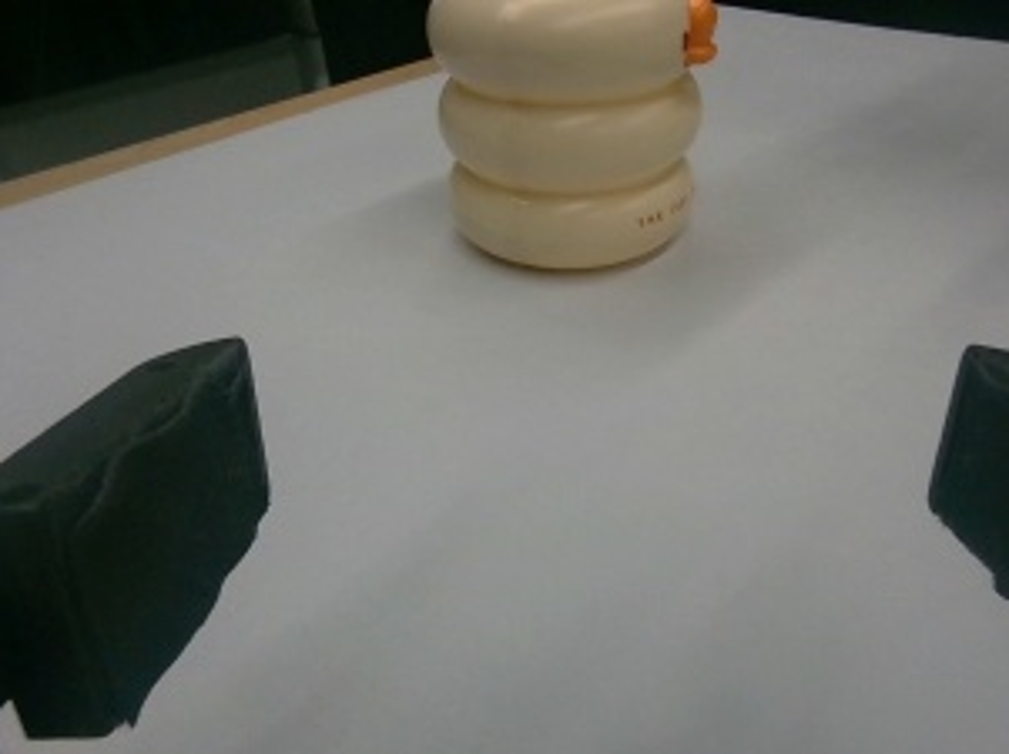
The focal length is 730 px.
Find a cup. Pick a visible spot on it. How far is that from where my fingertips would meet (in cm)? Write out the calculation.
Where the fingertips would meet: at (611, 415), depth ≈ 11.2 cm
Cup: at (568, 142), depth ≈ 25.6 cm
Ahead = object depth - fingertip depth = 25.6 - 11.2 = 14.4 cm
Right of the fingertips ≈ -0.2 cm
Down from the fingertips ≈ -9.4 cm
Distance = √(ahead² + right² + down²) = √(14.4² + (-0.2)² + (-9.4)²) = 17.2 cm
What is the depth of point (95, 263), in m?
0.32
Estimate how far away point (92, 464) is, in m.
0.06
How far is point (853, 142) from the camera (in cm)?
40.1
